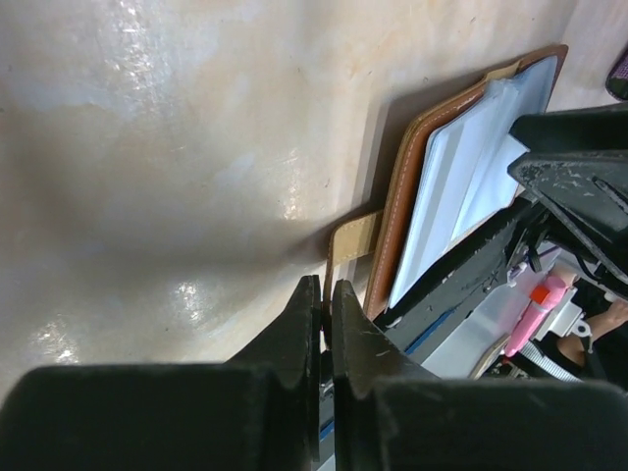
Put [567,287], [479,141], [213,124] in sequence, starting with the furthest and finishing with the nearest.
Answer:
[567,287] > [479,141] > [213,124]

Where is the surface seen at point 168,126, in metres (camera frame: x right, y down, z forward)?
(-0.030, -0.023, 0.089)

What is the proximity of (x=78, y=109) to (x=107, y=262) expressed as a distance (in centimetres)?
3.6

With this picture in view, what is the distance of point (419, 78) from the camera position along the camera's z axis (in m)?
0.147

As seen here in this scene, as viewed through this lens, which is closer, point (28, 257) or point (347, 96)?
point (28, 257)

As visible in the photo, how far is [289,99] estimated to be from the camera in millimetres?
109

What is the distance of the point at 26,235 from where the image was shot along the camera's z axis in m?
0.081

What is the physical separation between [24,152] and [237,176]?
1.91 inches

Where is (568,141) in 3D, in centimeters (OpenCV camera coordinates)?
(13.4, -4.9, 21.7)

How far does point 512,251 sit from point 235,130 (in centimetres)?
37.4

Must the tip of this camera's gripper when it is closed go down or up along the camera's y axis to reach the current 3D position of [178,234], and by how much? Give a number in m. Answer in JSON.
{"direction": "up", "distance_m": 0.020}

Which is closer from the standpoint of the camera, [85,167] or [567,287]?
[85,167]

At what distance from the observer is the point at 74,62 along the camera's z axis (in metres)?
0.071

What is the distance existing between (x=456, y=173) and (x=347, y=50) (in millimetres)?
86

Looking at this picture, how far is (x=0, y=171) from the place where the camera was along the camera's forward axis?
7.2cm

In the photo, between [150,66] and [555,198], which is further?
[555,198]

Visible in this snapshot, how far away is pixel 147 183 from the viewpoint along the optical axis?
0.305 ft

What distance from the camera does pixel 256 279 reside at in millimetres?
142

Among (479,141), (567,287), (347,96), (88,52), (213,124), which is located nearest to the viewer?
(88,52)

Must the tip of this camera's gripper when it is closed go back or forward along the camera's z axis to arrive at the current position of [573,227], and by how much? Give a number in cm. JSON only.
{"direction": "forward", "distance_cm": 5.3}

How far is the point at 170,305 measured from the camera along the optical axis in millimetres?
119

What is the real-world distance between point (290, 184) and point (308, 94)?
28 millimetres

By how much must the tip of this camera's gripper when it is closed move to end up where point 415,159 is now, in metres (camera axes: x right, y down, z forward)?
(0.033, -0.047, 0.003)

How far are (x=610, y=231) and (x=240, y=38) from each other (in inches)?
7.82

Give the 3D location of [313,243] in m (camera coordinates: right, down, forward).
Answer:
(0.000, 0.003, 0.155)

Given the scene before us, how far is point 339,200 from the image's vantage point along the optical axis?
5.99 inches

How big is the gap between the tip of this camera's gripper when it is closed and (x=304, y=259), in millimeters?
15
